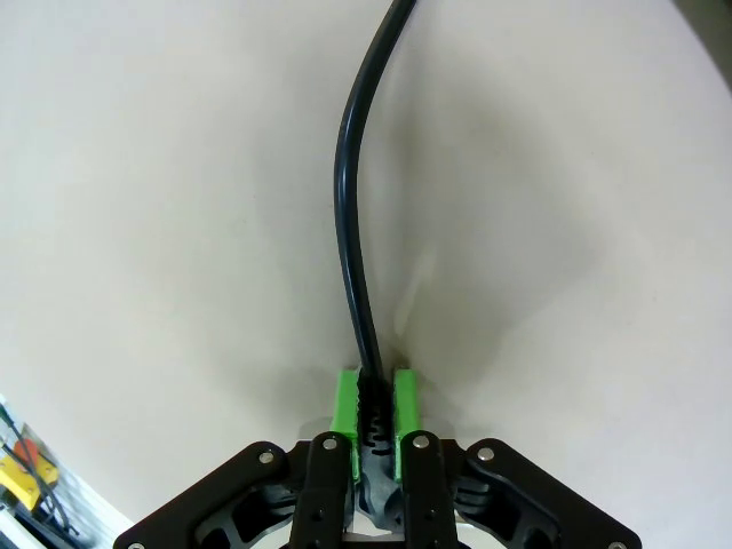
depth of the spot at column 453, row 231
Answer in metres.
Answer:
About 0.136 m
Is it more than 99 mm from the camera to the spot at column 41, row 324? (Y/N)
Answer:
Y
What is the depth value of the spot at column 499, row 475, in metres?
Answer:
About 0.089 m
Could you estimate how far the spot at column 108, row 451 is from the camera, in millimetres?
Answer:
About 194 mm
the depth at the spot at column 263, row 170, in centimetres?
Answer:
About 13.6 cm
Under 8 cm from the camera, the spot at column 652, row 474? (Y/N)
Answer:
N
